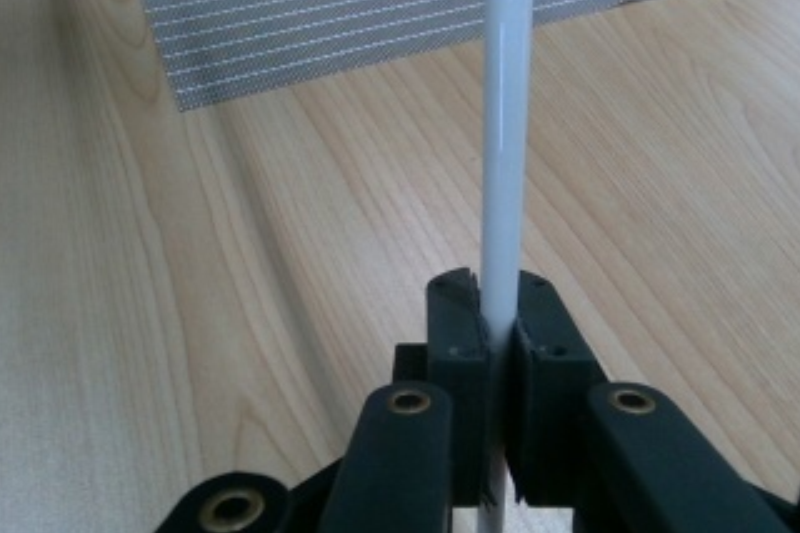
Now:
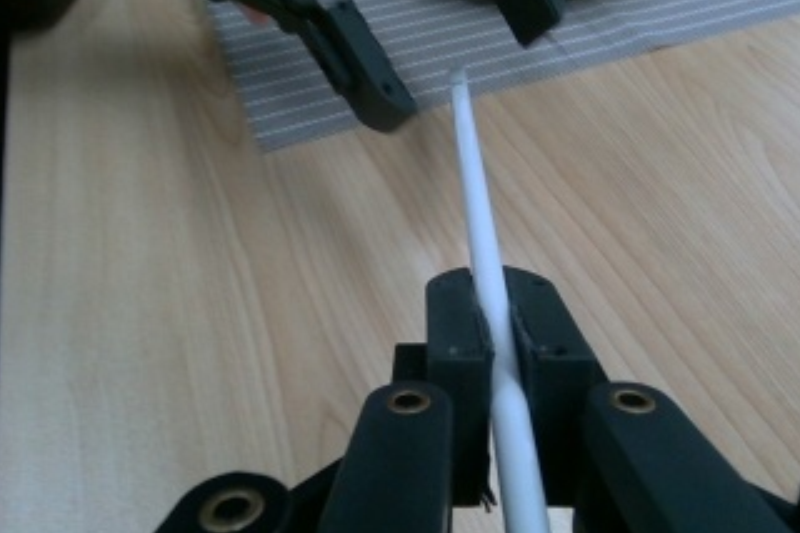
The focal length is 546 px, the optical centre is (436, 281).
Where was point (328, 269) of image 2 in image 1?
[253, 242]
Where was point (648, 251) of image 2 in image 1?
[619, 221]
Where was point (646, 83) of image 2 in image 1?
[616, 39]
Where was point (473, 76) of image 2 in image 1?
[428, 28]
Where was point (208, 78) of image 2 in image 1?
[122, 27]
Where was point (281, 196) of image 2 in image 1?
[201, 160]
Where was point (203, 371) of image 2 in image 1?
[98, 365]
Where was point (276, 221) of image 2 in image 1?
[194, 188]
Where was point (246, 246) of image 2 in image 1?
[157, 217]
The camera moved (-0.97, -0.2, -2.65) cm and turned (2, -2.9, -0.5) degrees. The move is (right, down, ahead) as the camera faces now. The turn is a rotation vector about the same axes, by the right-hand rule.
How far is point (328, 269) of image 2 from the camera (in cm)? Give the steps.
Match in image 1: (253, 242)
Lens distortion: small
With the camera's turn undone = (253, 242) rotated by (-2, 2.9, 0.5) degrees = (284, 260)
Shift in x = 284 − 328 = -44 px
Pixels from centre = 284 − 436 = -152 px
Depth = (focal length × move right − pixels from centre × move ahead) ÷ shift = (546 × (-0.97) − (-152) × (-2.65)) ÷ (-44) = (-529.62 − 402.8) ÷ (-44) = -932.42 ÷ (-44) = 21.2 cm
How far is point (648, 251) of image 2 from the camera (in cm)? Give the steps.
Match in image 1: (619, 221)
Lens distortion: small
With the camera's turn undone = (619, 221) rotated by (-2, 2.9, 0.5) degrees = (650, 241)
Shift in y = 241 − 251 = -10 px
Pixels from centre = 241 − 281 = -40 px
Depth = (focal length × move down − pixels from centre × move ahead) ÷ shift = (546 × (-0.2) − (-40) × (-2.65)) ÷ (-10) = (-109.2 − 106) ÷ (-10) = -215.2 ÷ (-10) = 21.5 cm
